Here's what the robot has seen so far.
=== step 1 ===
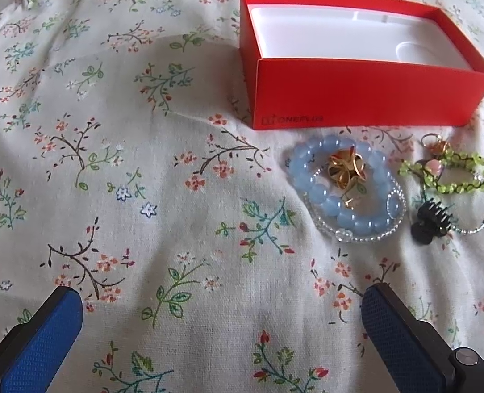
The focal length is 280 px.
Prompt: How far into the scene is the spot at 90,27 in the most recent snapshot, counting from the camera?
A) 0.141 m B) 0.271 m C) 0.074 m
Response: B

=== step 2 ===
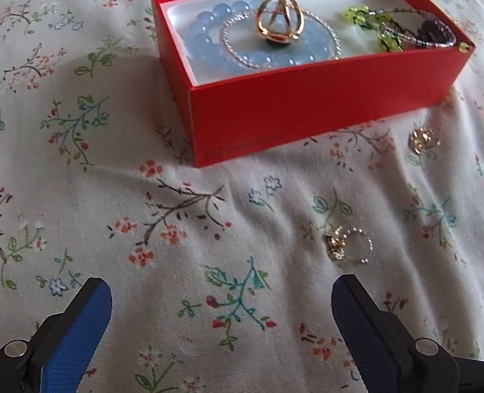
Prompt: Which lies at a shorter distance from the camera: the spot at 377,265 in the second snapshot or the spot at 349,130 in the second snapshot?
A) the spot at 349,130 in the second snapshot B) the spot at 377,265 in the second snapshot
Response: B

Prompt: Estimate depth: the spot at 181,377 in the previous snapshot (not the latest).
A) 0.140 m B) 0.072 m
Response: A

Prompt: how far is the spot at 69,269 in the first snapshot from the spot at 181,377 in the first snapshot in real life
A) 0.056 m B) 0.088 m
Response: B

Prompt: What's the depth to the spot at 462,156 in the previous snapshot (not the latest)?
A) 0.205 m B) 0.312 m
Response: A

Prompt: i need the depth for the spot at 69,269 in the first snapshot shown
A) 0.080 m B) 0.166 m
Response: B

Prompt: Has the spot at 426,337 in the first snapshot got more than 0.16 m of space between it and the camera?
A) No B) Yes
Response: A

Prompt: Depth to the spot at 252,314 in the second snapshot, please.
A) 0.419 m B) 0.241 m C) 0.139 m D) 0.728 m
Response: C

